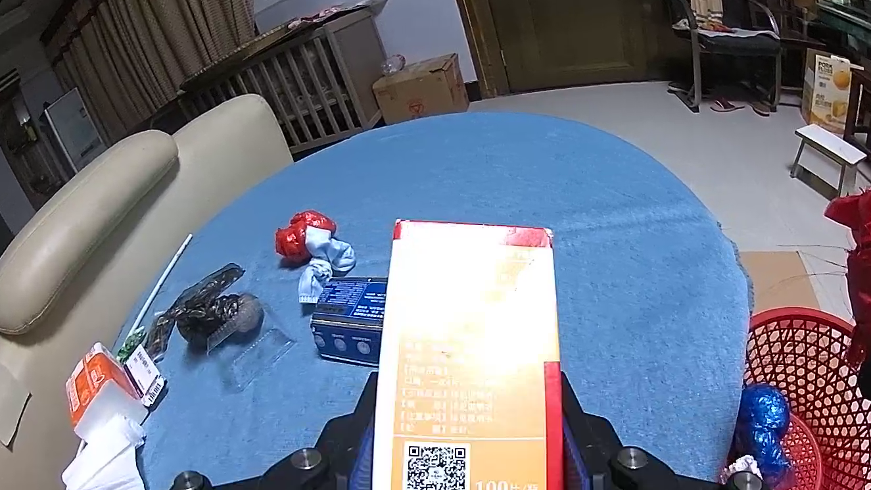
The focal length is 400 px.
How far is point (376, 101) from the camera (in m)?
2.108
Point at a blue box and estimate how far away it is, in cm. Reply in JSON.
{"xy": [349, 313], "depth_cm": 32.1}
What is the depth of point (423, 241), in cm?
11.0
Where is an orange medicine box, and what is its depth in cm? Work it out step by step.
Pixel: (469, 410)
Opposite edges: (379, 370), (559, 373)
Size in the image = √((559 - 379)² + (373 - 370)²) = 180 px
Real size ≈ 4.4 cm
Depth = focal length · real size / size in the image = 400 · 4.4 / 180 = 9.8 cm
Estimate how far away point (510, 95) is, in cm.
244.3
